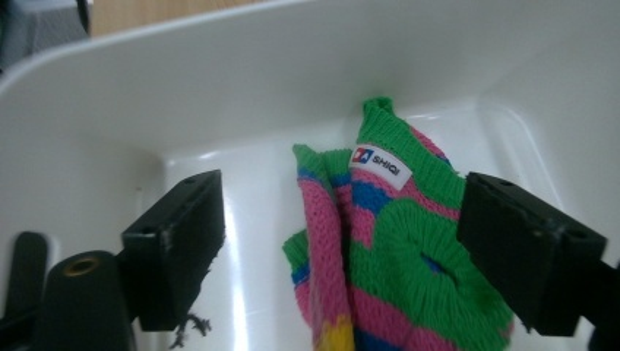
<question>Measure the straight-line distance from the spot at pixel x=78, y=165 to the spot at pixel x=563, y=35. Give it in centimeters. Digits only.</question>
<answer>24.8</answer>
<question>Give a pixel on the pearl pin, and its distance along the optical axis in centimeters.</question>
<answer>Pearl pin not found</answer>
